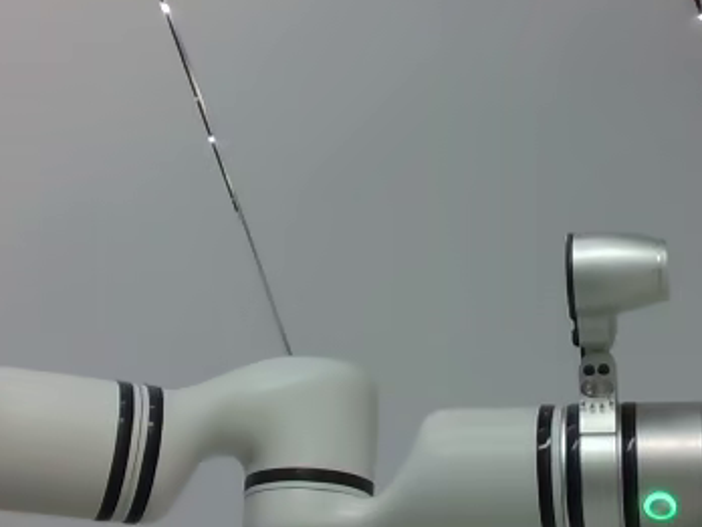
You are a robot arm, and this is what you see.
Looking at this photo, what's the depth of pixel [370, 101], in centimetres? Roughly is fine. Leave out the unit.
94

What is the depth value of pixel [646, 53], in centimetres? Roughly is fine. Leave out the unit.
97

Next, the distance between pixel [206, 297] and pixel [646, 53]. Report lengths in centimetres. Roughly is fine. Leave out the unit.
40

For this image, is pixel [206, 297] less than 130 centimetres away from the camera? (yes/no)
yes

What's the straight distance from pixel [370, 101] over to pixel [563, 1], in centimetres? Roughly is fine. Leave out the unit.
18

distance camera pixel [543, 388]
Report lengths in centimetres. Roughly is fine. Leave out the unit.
93

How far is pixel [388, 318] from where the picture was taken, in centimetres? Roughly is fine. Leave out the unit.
92

